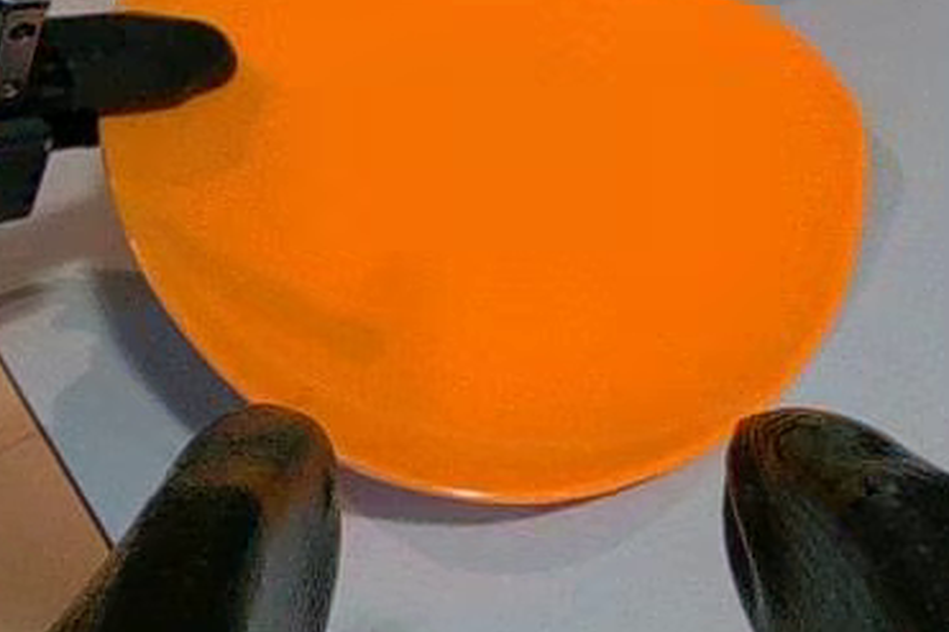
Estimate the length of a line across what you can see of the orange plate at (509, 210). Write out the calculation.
Actual size ≈ 20.0 cm
Edge pixels: (105, 147), (850, 264)
Apparent size = √((850 − 105)² + (264 − 147)²) = 754 px
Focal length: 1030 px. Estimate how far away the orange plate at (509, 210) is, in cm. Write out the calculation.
Distance from the camera = focal length × actual size / apparent size = 1030 × 20.0 / 754 = 27.3 cm
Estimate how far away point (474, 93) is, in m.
0.314
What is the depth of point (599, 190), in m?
0.304
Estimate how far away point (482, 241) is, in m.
0.286
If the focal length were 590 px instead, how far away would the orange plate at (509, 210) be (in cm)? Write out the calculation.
Distance from the camera = focal length × actual size / apparent size = 590 × 20.0 / 754 = 15.6 cm
